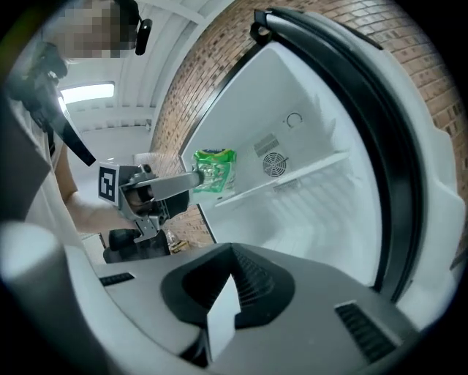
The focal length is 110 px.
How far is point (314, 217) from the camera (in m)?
0.293
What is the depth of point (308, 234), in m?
0.313
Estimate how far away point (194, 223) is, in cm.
118.4
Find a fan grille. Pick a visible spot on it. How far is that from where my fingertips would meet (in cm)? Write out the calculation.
Where the fingertips would meet: at (226, 237), depth ~ 10.7 cm
Fan grille: at (273, 162), depth ~ 34.1 cm
Forward = object depth - fingertip depth = 34.1 - 10.7 = 23.4 cm
Right of the fingertips ~ 14.0 cm
Down from the fingertips ~ -12.7 cm
Total distance = sqrt(forward**2 + right**2 + down**2) = sqrt(23.4**2 + 14.0**2 + (-12.7)**2) = 30.1 cm
